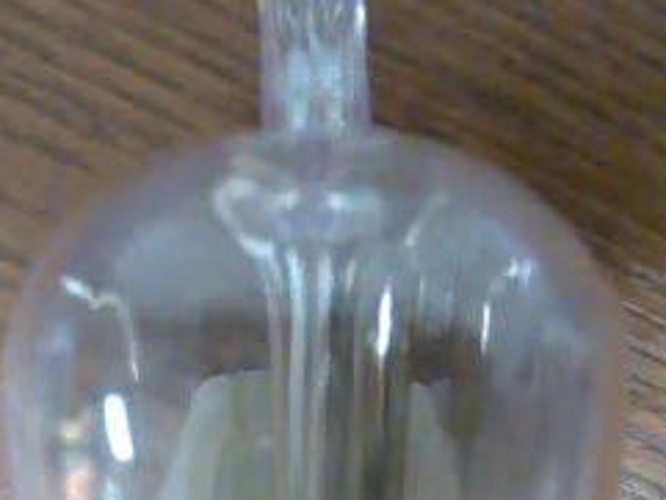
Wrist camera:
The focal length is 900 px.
> Guess how far pixel <131, 227> is from the lens.
[A] 100 millimetres [B] 47 millimetres [C] 211 millimetres
[A]
> Can you tell how far pixel <526, 139> is from the camera?
[A] 101 millimetres [B] 278 millimetres [C] 168 millimetres
[A]
> Depth estimate for pixel <225, 84>, please.
[A] 446 millimetres [B] 211 millimetres [C] 100 millimetres
[C]
